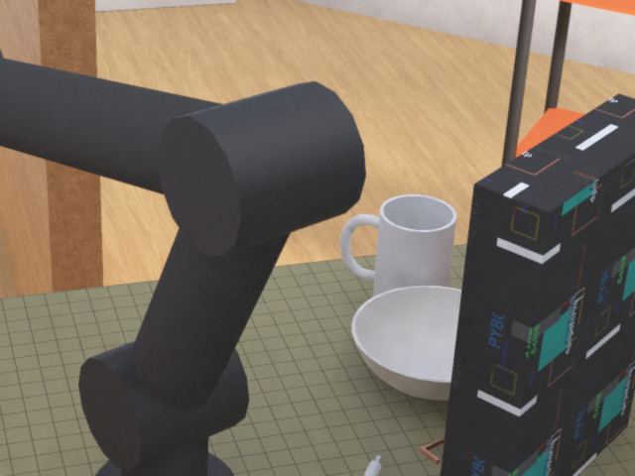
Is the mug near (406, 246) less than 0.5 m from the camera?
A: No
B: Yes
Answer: A
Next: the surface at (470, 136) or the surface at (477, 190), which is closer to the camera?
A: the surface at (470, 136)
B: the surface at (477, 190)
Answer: B
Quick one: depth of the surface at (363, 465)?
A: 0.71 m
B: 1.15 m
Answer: B
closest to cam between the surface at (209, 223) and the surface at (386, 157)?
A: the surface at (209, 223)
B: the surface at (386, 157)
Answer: A
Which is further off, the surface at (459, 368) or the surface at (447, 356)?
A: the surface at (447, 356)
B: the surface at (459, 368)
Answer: A
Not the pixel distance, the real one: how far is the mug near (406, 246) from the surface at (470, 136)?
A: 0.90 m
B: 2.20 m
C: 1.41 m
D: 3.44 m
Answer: B
